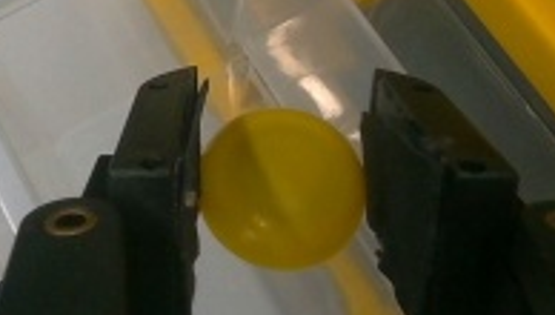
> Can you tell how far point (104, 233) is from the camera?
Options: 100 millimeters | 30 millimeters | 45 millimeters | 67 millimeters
67 millimeters
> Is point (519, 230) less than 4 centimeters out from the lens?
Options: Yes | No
No
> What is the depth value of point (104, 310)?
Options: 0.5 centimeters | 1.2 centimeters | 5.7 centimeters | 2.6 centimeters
5.7 centimeters
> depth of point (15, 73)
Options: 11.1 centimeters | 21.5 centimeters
11.1 centimeters
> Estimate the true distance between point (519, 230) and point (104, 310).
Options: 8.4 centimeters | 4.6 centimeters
4.6 centimeters
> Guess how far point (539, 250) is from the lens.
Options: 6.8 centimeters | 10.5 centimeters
6.8 centimeters
